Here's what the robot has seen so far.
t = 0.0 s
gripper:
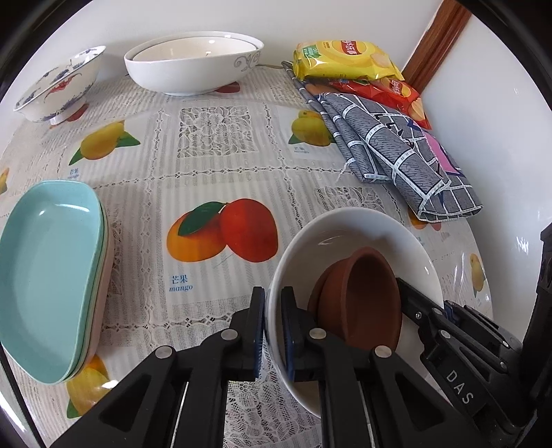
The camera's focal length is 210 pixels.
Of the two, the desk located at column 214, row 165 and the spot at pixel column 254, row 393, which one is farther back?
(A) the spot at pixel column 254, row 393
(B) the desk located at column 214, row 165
(B)
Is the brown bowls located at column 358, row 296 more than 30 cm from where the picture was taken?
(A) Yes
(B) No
(B)
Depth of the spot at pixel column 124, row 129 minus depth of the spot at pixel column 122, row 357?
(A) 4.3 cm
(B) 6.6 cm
(B)
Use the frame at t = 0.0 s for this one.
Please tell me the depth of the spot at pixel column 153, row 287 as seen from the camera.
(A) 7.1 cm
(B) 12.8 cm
(B)
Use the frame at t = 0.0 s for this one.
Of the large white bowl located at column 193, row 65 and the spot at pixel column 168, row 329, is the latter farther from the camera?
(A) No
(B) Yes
(A)
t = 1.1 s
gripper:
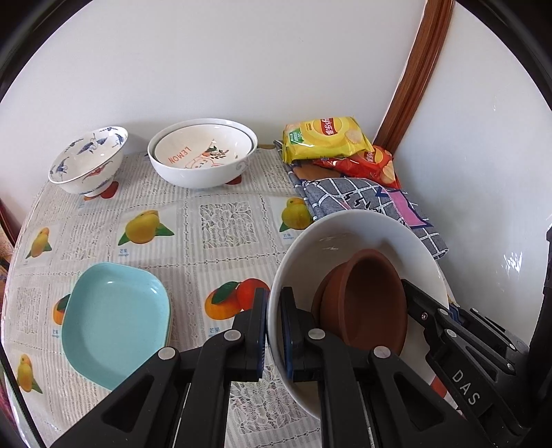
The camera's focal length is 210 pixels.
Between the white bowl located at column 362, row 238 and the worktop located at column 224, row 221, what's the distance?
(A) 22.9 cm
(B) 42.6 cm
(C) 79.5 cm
(A)
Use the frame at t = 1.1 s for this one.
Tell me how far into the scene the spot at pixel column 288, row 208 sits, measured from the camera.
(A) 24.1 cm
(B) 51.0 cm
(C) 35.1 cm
(C)
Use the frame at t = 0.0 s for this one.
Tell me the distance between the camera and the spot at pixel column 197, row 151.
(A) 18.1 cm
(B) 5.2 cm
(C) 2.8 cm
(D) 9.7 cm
(A)
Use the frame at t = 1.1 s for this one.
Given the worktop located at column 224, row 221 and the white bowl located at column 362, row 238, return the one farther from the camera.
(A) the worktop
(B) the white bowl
(A)
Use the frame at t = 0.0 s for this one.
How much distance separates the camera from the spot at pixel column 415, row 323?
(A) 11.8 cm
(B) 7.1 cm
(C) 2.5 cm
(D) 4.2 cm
(A)
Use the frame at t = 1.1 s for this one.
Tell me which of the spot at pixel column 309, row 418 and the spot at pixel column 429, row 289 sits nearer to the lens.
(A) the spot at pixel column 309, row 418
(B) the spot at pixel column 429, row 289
(B)
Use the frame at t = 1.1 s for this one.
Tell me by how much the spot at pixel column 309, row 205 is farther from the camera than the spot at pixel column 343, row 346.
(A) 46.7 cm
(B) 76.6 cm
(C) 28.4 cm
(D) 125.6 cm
(C)
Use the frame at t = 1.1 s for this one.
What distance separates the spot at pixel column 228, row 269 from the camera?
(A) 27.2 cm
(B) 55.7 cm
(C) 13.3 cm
(A)
